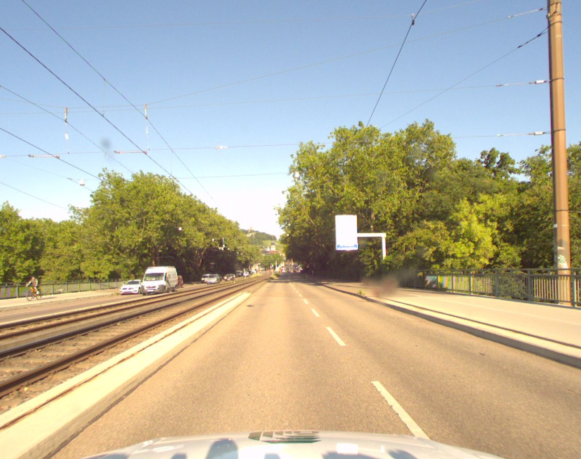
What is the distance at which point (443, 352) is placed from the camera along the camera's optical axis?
800cm

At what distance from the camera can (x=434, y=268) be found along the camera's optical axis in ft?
86.0

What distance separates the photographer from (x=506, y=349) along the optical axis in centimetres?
813

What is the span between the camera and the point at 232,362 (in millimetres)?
7225

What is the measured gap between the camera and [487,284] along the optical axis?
19.3m

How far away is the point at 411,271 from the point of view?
31.5 m

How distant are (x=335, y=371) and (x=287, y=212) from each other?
59388mm

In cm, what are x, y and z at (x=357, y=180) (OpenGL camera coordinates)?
(618, 440, -4079)

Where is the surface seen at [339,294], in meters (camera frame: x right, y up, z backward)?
(3.30, -4.35, -29.00)

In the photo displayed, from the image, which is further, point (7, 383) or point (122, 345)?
point (122, 345)

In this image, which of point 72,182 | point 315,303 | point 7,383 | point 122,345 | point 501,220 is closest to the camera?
point 7,383

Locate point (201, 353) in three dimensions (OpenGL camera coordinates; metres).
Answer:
(-1.71, -2.36, -8.11)

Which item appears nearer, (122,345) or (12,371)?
(12,371)

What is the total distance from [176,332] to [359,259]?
40.0 meters

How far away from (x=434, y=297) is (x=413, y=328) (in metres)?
9.30

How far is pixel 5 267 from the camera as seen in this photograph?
2706 inches

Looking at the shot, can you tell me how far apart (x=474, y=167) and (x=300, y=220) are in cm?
3263

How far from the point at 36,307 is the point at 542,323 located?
2843 centimetres

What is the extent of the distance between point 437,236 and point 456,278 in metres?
3.52

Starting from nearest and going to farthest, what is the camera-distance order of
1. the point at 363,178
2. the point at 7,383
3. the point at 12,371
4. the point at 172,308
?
1. the point at 7,383
2. the point at 12,371
3. the point at 172,308
4. the point at 363,178

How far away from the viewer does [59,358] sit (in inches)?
297

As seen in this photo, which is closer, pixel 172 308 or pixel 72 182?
pixel 172 308

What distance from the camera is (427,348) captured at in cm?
834
